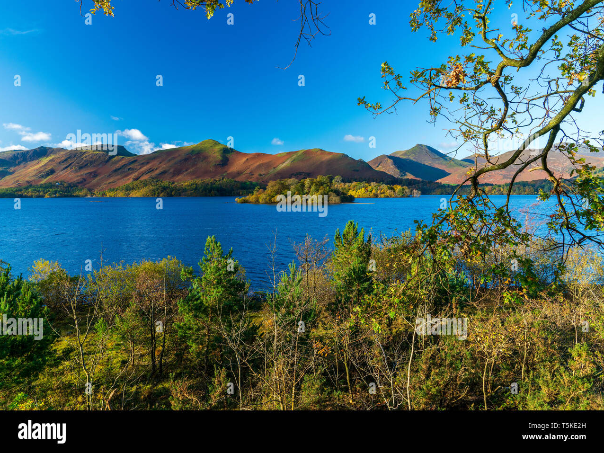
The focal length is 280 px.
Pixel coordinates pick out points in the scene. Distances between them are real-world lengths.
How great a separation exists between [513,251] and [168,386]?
23.3 metres

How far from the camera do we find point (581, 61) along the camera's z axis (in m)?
3.57

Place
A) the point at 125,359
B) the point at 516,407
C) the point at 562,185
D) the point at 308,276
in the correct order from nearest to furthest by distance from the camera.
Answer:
the point at 562,185 < the point at 516,407 < the point at 125,359 < the point at 308,276

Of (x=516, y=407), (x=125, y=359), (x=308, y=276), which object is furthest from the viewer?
(x=308, y=276)

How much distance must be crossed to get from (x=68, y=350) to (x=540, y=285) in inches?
1241

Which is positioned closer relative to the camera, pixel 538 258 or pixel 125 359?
pixel 125 359

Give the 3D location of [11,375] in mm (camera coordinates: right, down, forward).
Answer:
(-19253, 9892, 18362)

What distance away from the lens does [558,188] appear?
10.7 feet

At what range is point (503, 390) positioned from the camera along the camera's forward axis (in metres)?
14.7

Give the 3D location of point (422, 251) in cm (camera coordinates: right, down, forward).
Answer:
(161, 34, 372)

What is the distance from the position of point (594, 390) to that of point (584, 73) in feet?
57.2

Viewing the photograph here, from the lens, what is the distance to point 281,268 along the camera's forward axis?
42558 millimetres

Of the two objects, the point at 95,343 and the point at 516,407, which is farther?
the point at 95,343

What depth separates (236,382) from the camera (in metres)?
19.4

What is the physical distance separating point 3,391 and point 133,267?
1582 cm

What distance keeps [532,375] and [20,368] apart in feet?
101

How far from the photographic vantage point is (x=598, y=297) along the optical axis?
16926mm

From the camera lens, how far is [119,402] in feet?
58.5

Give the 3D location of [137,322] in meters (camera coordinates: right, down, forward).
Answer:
(-11.50, 6.67, 19.30)

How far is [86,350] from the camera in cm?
2314

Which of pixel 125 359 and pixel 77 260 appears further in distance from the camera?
pixel 77 260
